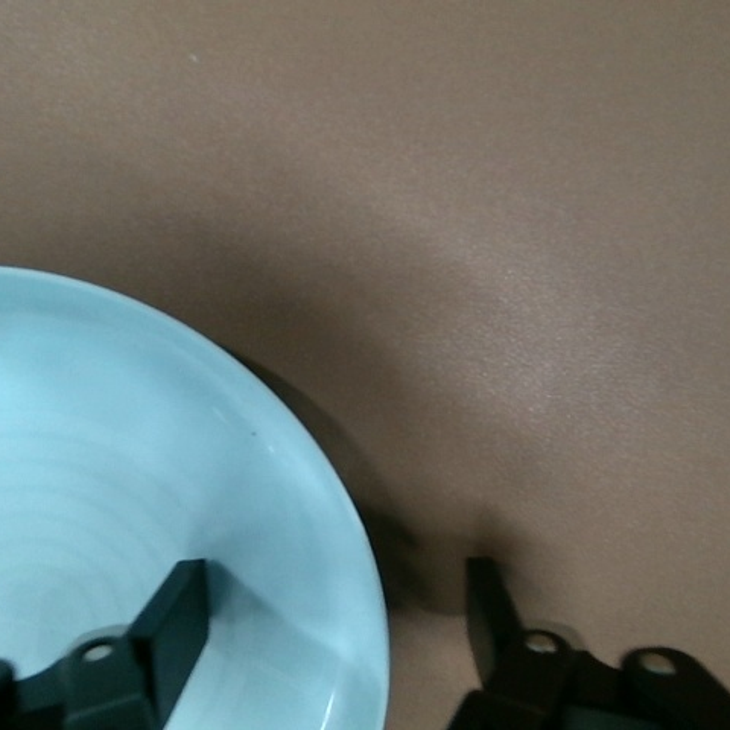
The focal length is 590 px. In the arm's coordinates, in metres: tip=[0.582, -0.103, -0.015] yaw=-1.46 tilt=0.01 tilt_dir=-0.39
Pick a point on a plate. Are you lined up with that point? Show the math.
Plate: at (66, 487)
Going straight down, the gripper lands at: (335, 581)
Gap right in the image ≈ -0.068 m
Gap up in the image ≈ 0.031 m
Image right, in the arm's axes = (cos(yaw), sin(yaw)) = (cos(-1.46), sin(-1.46)) = (0.111, -0.994)
Image up, in the arm's axes = (-sin(yaw), cos(yaw)) = (0.994, 0.111)
Move = gap right · image right + gap up · image up = -0.068 · (0.111, -0.994) + 0.031 · (0.994, 0.111) = (0.023, 0.071) m
New position = tip + move = (0.582, -0.103) + (0.023, 0.071) = (0.605, -0.032) m
Length of the move = √(0.023² + 0.071²) = 0.075 m
Lined up (within 0.02 m)? 0.075 ≥ 0.02, so no
